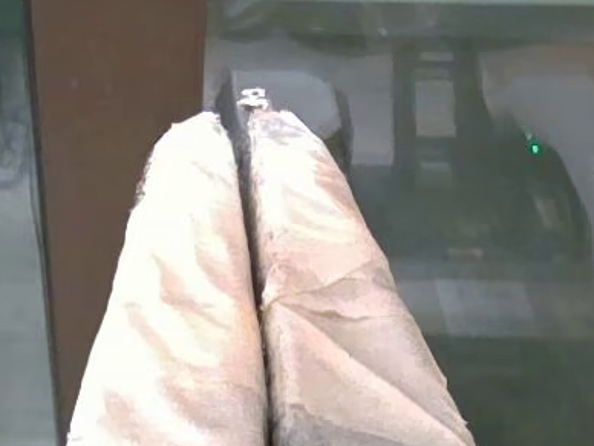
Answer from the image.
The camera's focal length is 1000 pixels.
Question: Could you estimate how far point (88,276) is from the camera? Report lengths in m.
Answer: 0.494 metres.

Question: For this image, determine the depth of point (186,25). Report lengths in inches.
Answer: 16.4 inches.

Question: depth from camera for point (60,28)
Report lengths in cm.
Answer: 40.7 centimetres.

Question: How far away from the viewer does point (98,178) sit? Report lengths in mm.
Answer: 457 millimetres.

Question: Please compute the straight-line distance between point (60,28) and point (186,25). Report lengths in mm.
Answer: 53 millimetres.

